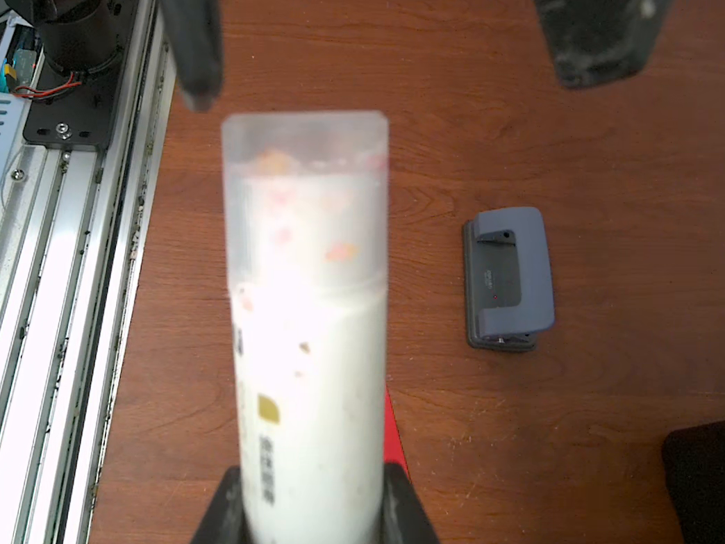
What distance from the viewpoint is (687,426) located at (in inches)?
14.87

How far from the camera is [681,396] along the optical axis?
416 millimetres

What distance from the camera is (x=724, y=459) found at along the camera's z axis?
0.335 m

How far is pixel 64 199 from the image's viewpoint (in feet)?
1.198

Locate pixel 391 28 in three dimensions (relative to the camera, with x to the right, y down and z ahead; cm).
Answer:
(2.9, -24.7, 49.4)

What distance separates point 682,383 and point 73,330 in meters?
0.486

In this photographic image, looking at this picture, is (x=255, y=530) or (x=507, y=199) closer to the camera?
(x=255, y=530)

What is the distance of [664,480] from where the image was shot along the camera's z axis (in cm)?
39.0

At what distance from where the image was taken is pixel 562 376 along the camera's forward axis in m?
0.400

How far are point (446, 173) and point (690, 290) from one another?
9.38 inches

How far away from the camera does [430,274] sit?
40.7 centimetres

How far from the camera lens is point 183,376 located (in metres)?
0.338

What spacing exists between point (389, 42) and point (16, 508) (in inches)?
19.17

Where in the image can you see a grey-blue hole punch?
(509,282)

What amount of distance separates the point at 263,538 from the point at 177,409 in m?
0.292

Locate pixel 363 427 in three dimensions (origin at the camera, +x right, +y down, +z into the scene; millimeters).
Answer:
(0, 20, 69)

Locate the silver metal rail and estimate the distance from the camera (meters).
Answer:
(64, 252), 0.351 meters

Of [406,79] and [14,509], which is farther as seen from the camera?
[406,79]

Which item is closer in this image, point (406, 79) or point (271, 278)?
point (271, 278)
